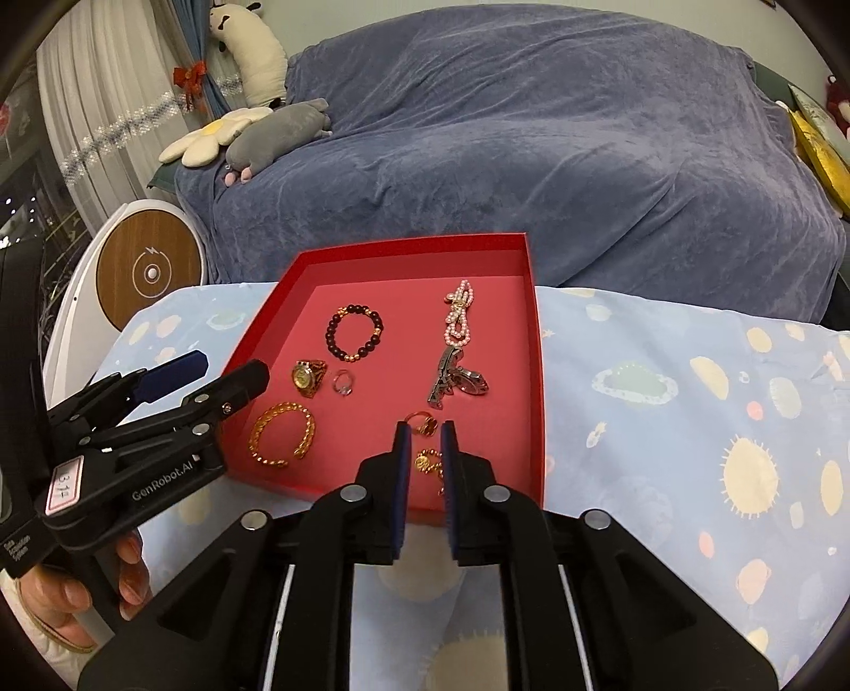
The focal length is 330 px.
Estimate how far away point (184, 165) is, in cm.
83.2
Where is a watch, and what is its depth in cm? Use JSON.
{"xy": [308, 372], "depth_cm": 25.0}
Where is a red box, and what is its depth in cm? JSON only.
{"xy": [405, 279], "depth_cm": 34.0}
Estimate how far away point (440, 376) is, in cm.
24.1
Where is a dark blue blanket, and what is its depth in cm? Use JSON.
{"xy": [624, 140], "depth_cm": 57.0}
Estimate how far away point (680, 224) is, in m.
0.518
